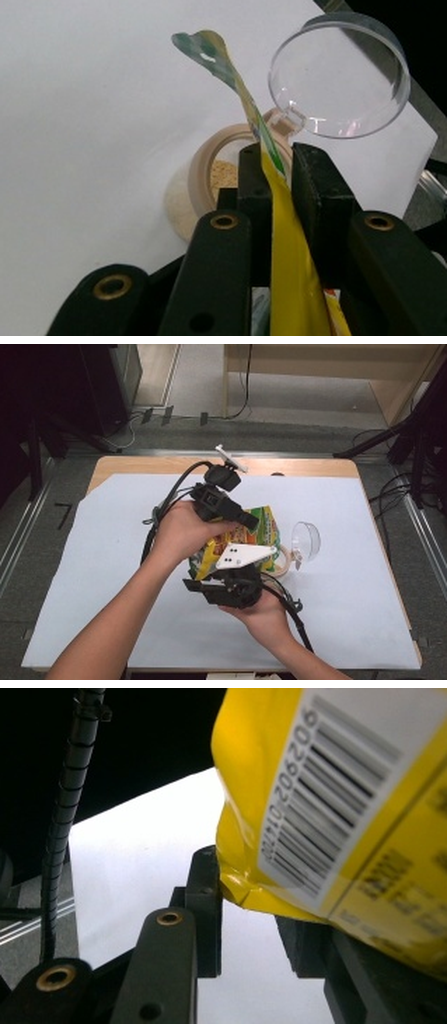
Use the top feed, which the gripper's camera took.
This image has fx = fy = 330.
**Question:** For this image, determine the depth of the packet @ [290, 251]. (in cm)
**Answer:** Around 8.2 cm.

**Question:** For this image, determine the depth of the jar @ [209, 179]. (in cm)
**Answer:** Around 20.3 cm.

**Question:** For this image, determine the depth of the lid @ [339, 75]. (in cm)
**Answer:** Around 19.8 cm.

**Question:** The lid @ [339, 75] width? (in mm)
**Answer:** Around 78 mm.

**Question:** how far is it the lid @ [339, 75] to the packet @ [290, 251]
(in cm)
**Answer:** Around 14.5 cm.

